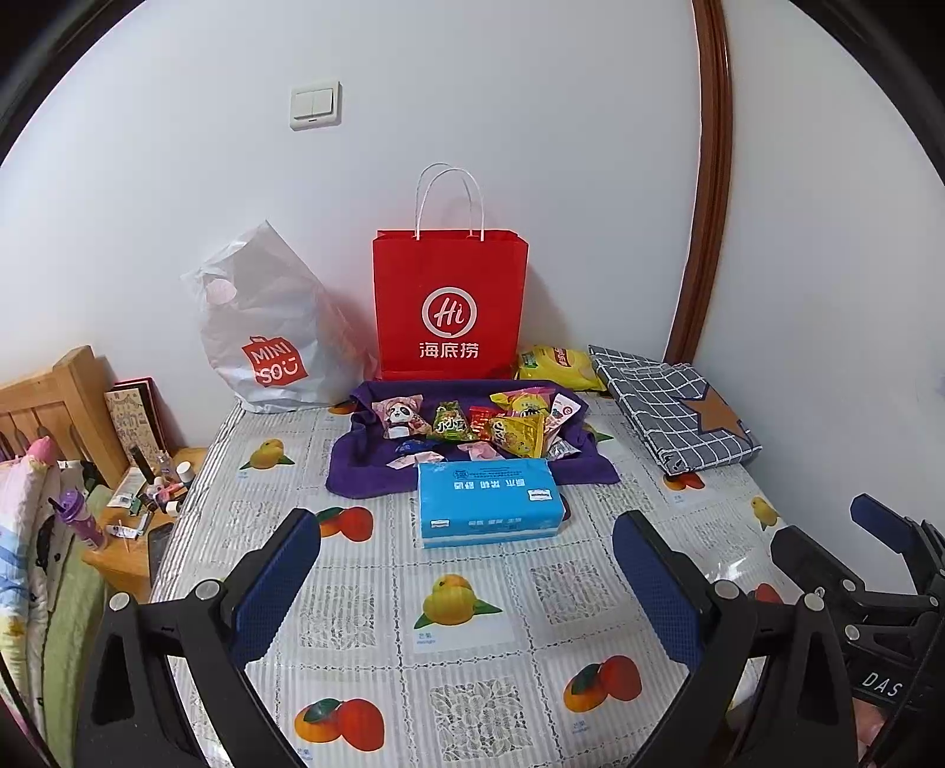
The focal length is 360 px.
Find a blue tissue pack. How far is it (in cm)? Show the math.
Location: (488, 500)
Opposite edges: (419, 506), (560, 495)
Size in the image = √((560 - 419)² + (506 - 495)²) = 141 px
Physical size ≈ 15.5 cm
Distance = focal length × physical size / size in the image = 360 × 15.5 / 141 = 39.6 cm
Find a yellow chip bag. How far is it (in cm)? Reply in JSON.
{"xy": [559, 367], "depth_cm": 66.4}
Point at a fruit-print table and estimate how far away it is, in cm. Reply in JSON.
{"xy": [461, 597], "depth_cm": 33.9}
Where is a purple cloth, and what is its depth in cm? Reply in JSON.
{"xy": [361, 473], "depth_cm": 43.1}
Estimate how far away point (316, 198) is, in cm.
51.4
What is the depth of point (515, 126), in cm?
49.3
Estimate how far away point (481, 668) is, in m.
0.274
